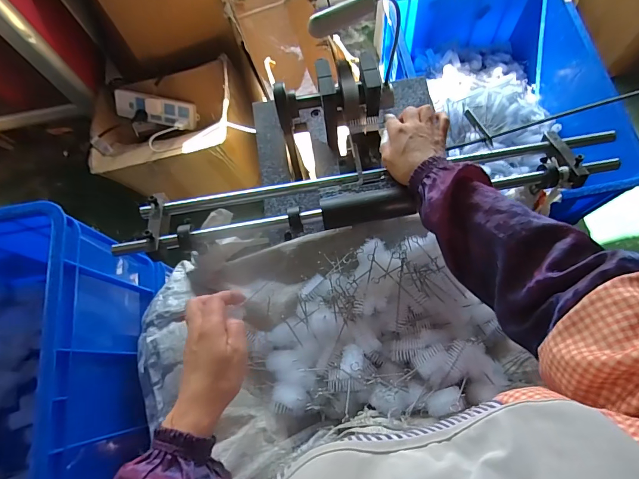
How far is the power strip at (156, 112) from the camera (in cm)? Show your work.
Edge pixels: (114, 100), (198, 118)
Real size ≈ 25.8 cm
Apparent size = √((198 − 114)² + (118 − 100)²) = 86 px
Focal length ≈ 380 px
Distance = focal length × real size ÷ apparent size = 380 × 25.8 ÷ 86 = 114.0 cm
